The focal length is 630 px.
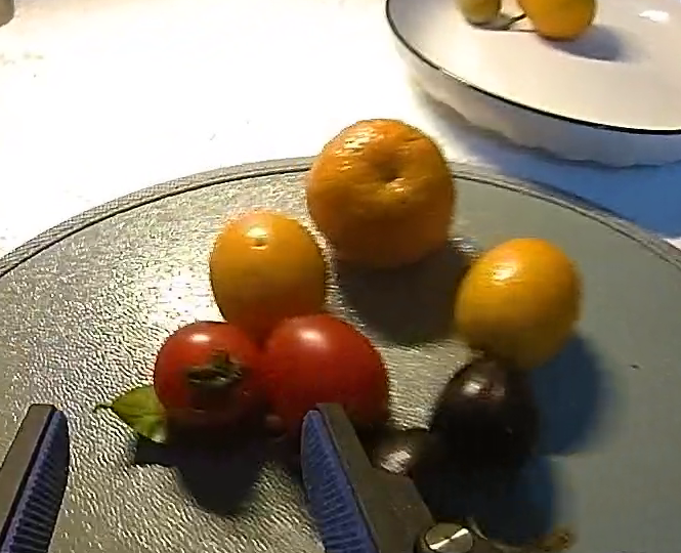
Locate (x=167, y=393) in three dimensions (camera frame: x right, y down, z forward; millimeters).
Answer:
(-40, 28, 141)

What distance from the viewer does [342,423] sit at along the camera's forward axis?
0.374 feet

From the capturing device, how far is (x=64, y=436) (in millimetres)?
108

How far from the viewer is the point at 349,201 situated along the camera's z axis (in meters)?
0.173

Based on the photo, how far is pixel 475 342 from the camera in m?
0.159

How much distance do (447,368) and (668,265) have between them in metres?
0.091

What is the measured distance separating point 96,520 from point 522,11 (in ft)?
1.000

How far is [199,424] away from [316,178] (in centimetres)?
7.7

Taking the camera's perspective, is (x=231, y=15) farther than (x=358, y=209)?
Yes

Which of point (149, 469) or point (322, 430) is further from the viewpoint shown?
point (149, 469)

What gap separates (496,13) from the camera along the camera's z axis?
0.297 metres

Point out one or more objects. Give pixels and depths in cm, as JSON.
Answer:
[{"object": "dark plum", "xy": [484, 408], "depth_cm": 13.9}, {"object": "white plate", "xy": [654, 95], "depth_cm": 25.9}]

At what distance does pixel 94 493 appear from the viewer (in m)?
0.145

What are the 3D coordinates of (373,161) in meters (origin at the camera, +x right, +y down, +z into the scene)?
(0.010, -0.032, 0.173)

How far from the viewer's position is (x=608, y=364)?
0.171 metres

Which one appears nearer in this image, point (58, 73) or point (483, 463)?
point (483, 463)

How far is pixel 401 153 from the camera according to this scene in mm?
175

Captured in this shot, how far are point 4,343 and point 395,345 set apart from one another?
119 millimetres
